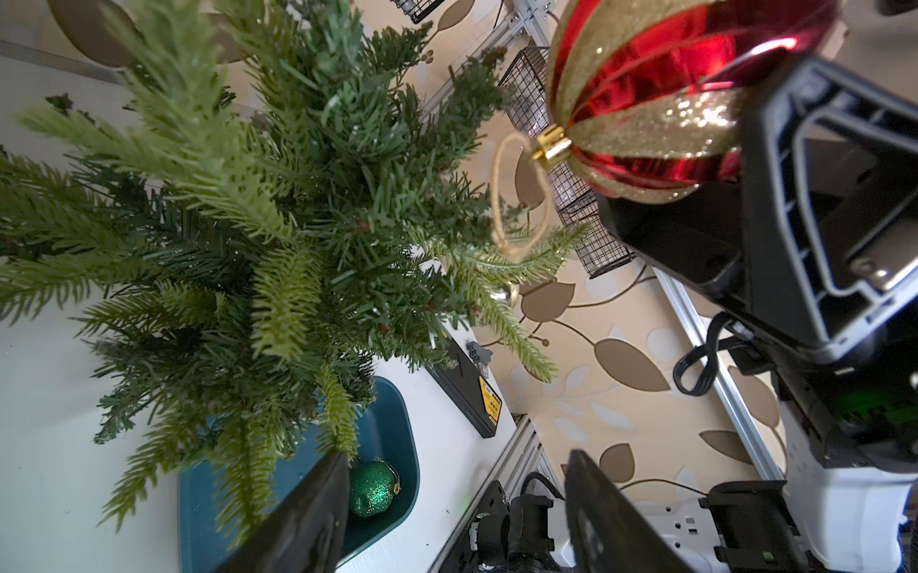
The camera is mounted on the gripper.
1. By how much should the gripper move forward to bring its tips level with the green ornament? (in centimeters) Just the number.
17.8
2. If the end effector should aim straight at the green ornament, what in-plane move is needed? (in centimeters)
left: 9.9, down: 28.3
